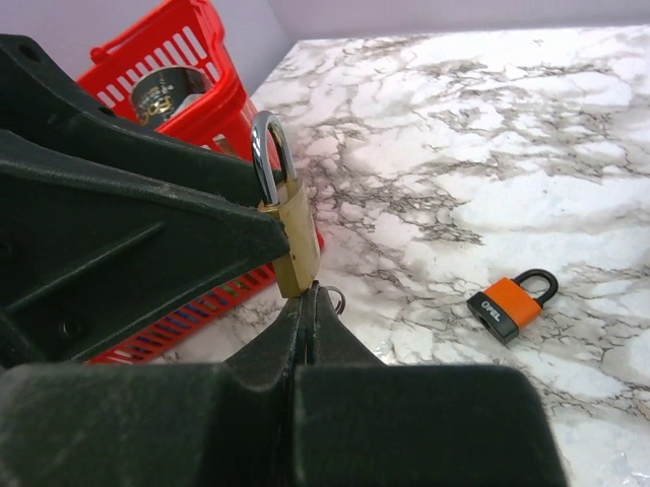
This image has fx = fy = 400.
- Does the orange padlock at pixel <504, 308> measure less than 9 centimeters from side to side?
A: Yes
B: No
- A
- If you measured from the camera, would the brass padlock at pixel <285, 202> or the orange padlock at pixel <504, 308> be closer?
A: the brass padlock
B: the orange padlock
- A
